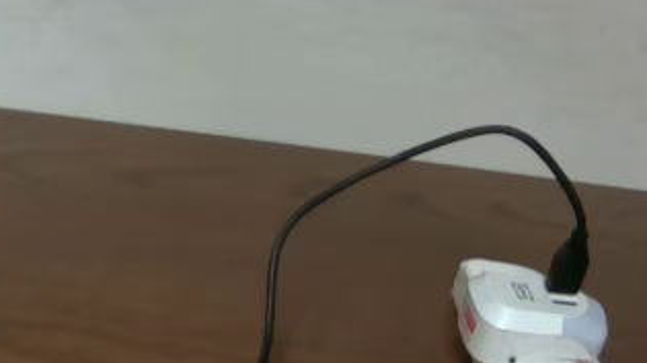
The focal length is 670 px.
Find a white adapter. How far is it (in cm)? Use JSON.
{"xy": [533, 331], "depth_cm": 33.3}
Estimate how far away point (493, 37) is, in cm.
56.0
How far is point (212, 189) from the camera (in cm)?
53.6
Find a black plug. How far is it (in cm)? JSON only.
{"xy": [569, 263], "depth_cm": 34.0}
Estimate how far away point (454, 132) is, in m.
0.605
